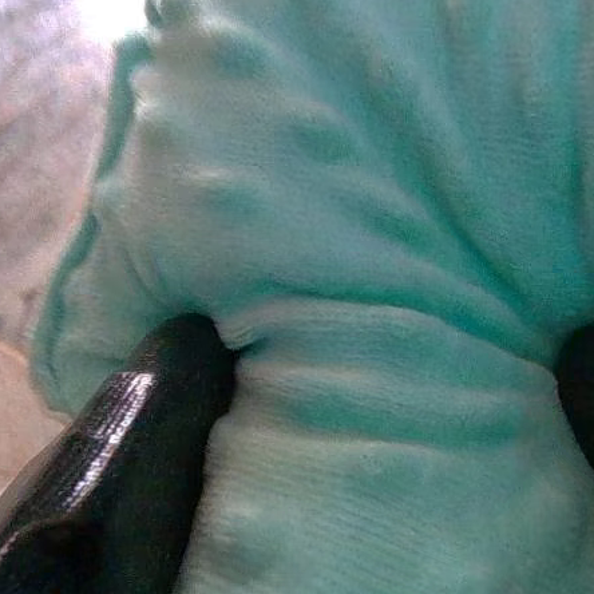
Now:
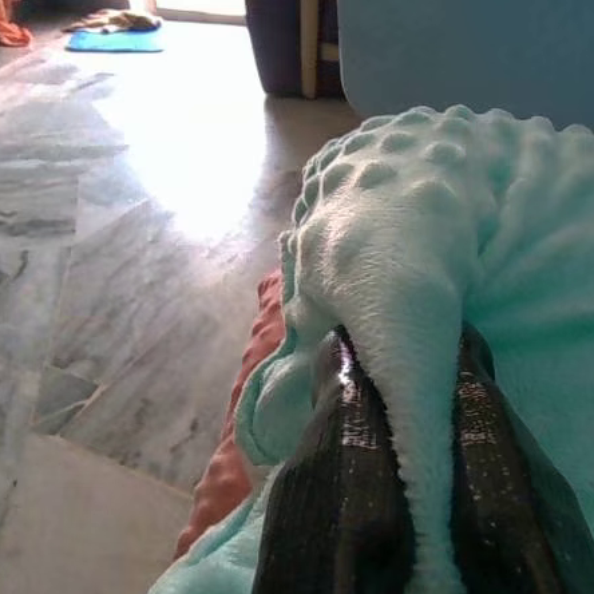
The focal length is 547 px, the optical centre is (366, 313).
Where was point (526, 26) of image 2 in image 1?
out of view
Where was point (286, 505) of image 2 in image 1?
on the gripper
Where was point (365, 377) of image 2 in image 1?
on the gripper
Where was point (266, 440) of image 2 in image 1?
moved
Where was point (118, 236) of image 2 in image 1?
out of view
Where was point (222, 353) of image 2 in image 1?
hidden
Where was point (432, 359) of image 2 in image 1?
moved
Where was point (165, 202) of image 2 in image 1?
out of view
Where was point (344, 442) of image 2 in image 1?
on the gripper
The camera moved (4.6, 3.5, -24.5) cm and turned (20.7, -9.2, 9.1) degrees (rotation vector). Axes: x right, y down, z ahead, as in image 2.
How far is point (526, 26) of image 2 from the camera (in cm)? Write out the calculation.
Match in image 1: out of view, so can't triangulate
Depth by eye ≈ 36.9 cm
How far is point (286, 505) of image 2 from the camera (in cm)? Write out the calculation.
Match in image 1: it moves with the camera, so can't triangulate
Depth by eye ≈ 6.2 cm
